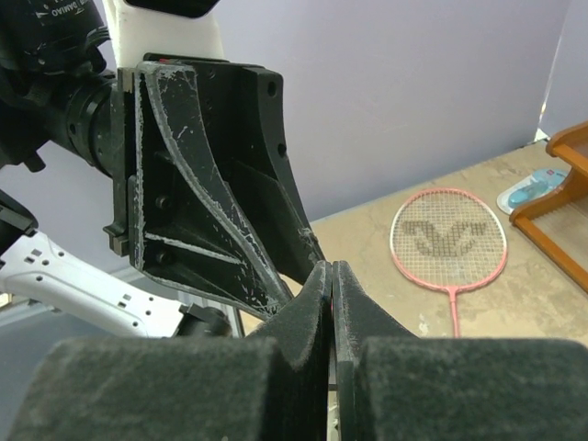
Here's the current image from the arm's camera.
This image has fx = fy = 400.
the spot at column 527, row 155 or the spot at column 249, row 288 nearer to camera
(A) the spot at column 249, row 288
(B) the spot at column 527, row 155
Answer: A
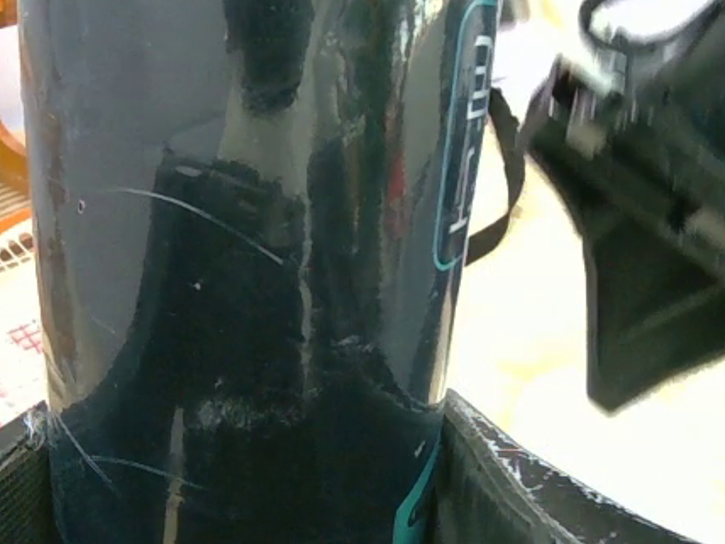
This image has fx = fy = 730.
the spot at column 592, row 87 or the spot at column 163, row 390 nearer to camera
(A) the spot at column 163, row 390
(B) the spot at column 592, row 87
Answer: A
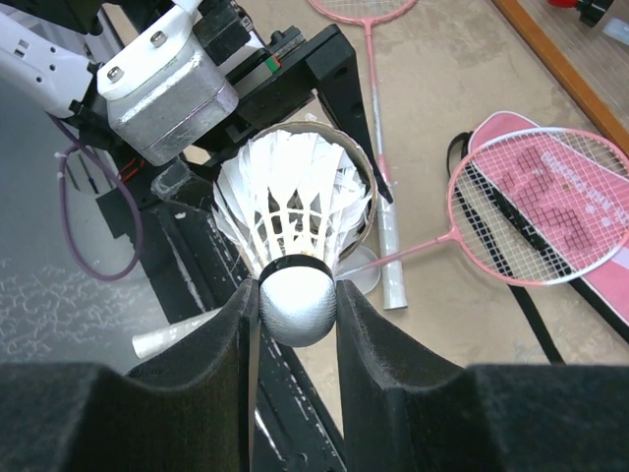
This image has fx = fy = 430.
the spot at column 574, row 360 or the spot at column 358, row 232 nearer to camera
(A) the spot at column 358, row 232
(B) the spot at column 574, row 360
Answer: A
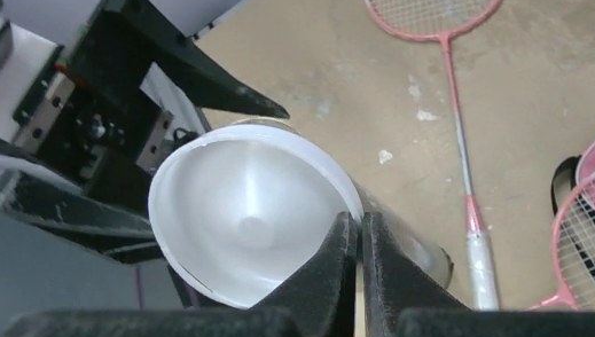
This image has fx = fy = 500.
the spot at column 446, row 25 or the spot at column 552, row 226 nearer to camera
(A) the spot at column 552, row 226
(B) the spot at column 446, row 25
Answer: A
